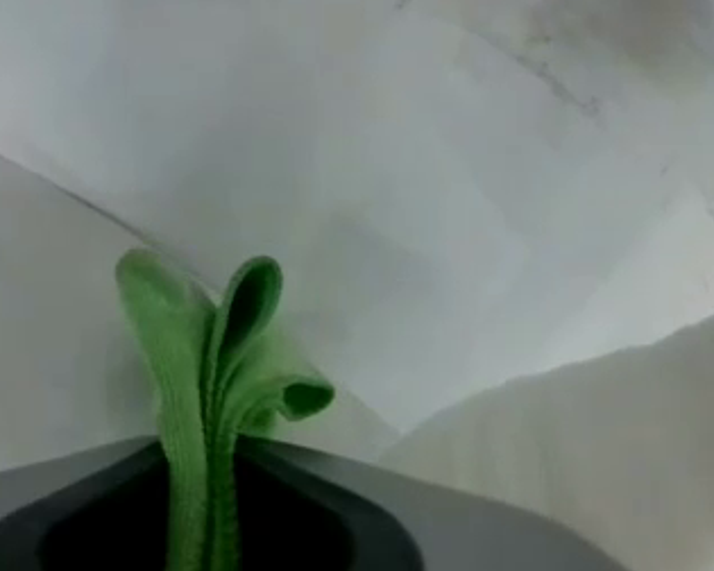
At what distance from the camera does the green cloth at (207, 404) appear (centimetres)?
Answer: 9.3 centimetres
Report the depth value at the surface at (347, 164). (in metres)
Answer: 0.144 metres
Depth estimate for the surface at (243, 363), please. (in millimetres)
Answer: 108 millimetres
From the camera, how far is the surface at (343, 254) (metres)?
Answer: 0.171 metres
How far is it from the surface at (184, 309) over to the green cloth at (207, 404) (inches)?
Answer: 1.2 inches
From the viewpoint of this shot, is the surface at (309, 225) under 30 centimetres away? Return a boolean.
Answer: true
